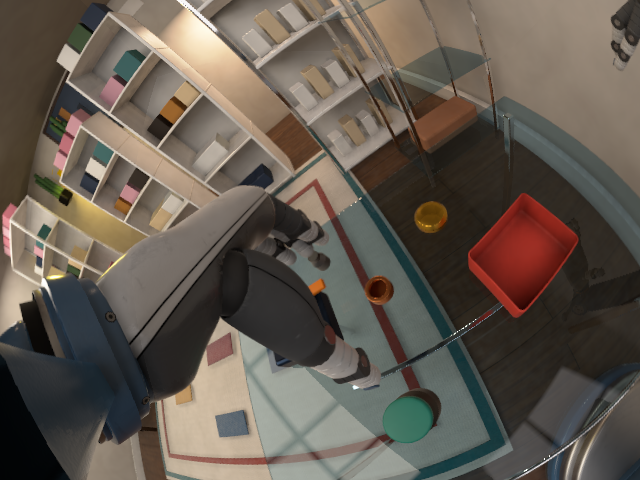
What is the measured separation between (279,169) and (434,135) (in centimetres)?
145.6

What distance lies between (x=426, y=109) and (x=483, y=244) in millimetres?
1713

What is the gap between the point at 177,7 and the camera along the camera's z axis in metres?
1.45

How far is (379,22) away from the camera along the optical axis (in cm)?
141.0

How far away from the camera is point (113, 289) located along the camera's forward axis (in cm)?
5.8

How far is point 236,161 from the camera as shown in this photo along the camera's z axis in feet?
7.08

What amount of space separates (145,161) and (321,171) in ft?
5.45

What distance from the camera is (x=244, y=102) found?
2659 mm

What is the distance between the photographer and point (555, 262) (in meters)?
0.26

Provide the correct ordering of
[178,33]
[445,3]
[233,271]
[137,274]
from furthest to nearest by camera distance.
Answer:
1. [178,33]
2. [445,3]
3. [233,271]
4. [137,274]

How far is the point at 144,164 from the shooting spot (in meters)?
1.73

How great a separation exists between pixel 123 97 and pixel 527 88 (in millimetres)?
2535

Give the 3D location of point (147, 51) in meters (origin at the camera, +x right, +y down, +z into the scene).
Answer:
(-1.358, -1.484, 1.127)

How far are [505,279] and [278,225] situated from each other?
1.200 feet

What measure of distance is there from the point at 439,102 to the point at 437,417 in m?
2.01

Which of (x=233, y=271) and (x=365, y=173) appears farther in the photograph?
(x=365, y=173)

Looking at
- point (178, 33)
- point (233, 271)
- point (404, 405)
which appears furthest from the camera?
point (178, 33)

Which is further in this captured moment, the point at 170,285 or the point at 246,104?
the point at 246,104

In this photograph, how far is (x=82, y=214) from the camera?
8.897 ft

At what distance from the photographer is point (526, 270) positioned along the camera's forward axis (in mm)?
292

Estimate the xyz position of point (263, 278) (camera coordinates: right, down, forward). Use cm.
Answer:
(-2.5, 1.7, 10.2)

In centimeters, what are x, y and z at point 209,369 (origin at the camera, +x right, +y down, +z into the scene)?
(-89.9, 105.3, 162.3)

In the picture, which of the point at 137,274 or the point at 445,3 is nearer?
the point at 137,274
